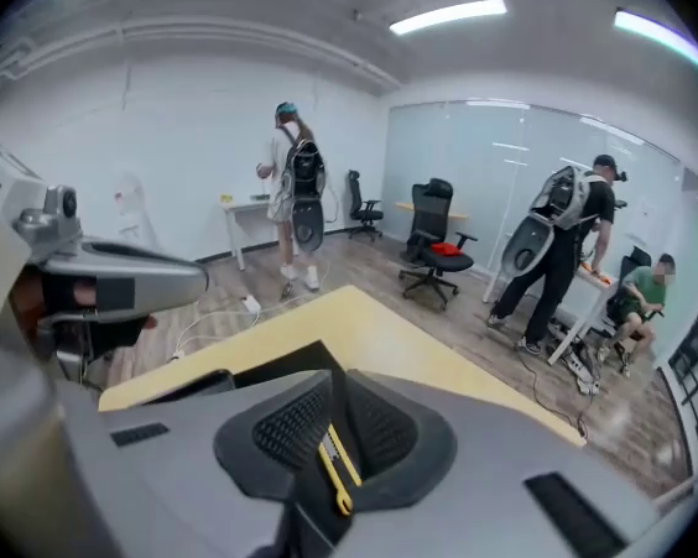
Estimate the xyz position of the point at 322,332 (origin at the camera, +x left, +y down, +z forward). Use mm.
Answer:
(50, 100, 342)

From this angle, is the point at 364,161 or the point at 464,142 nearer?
the point at 464,142

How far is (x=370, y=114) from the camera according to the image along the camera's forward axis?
272.7 cm

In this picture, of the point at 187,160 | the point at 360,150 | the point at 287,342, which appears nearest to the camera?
the point at 287,342

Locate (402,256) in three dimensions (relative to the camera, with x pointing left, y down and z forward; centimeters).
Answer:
(-76.9, -31.7, 262.0)

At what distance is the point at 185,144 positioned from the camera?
1.50m

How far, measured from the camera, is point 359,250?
2.85 m

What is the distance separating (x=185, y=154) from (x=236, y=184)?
0.79 metres

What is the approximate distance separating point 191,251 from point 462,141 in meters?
4.16

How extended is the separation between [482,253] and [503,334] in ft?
4.90

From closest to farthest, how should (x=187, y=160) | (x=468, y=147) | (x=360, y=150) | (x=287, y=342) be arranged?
(x=287, y=342) < (x=187, y=160) < (x=468, y=147) < (x=360, y=150)

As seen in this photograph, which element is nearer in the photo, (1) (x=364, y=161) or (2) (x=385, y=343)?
(2) (x=385, y=343)

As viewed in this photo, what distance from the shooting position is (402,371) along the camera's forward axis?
0.922 ft

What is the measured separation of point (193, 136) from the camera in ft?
5.00

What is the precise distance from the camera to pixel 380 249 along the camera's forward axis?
9.715ft

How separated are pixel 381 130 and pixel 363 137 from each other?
1.549 ft

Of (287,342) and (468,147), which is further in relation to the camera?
(468,147)

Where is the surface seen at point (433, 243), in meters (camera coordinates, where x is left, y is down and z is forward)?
(-0.847, -0.358, 1.778)

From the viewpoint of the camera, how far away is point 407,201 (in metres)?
3.15

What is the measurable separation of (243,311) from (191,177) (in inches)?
73.95

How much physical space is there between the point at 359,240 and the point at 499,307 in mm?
2374

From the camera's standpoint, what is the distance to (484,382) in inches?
10.43

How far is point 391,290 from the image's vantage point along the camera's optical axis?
193.6 cm
